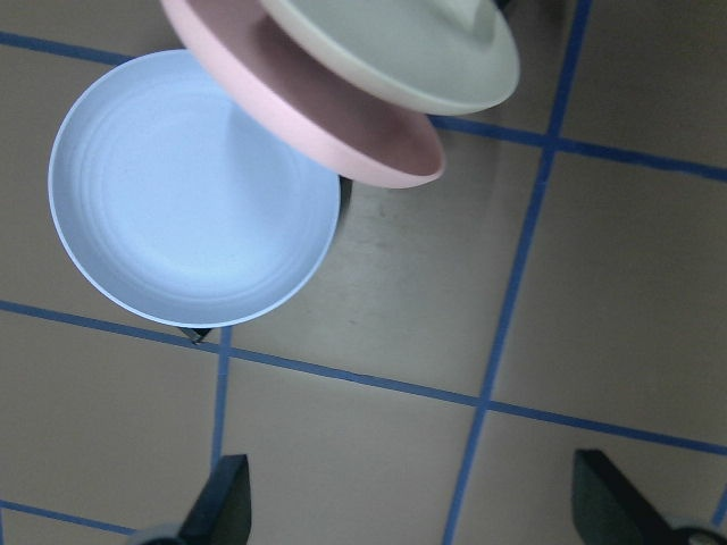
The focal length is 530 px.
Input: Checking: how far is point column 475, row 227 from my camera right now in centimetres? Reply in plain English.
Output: Maybe 40.7 centimetres.
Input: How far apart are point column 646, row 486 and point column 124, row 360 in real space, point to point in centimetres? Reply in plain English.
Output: About 47.5 centimetres apart.
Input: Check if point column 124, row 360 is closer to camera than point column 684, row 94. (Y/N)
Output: N.
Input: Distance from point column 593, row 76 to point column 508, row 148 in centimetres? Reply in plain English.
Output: roughly 7.4 centimetres
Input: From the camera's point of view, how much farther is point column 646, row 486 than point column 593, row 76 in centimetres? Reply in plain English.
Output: Roughly 9.9 centimetres farther from the camera.
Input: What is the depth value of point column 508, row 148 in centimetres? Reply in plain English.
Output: I'd estimate 38.8 centimetres.
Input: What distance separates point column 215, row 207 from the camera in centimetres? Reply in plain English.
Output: The depth is 40.8 centimetres.
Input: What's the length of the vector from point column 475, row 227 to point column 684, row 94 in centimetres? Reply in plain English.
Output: About 17.0 centimetres apart.
